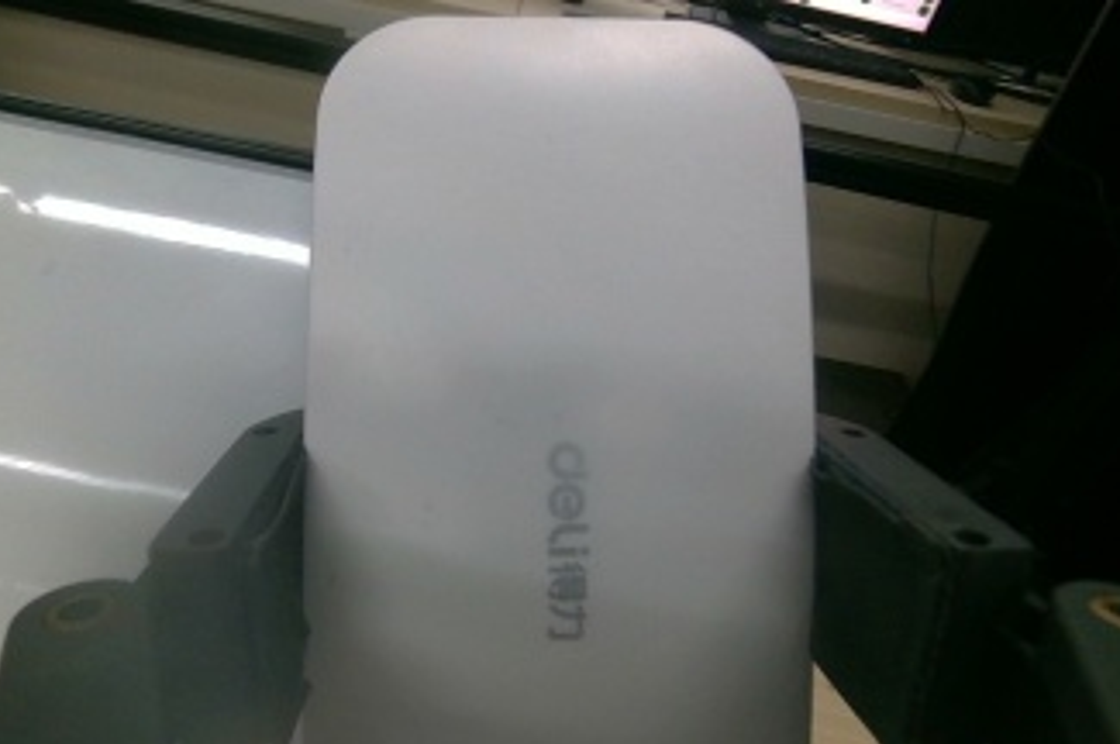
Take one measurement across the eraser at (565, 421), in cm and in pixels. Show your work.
True size ≈ 5.8 cm
Edges: (304, 421), (811, 421)
Size in pixels = 811 - 304 = 507 px
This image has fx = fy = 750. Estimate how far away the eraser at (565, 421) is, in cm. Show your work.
Distance = focal length * true size / size in pixels = 750 * 5.8 / 507 = 8.6 cm
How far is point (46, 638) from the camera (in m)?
0.06
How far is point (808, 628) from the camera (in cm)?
8.7
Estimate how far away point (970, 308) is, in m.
1.18
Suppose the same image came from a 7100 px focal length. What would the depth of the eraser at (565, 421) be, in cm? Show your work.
Distance = focal length * true size / size in pixels = 7100 * 5.8 / 507 = 81.2 cm
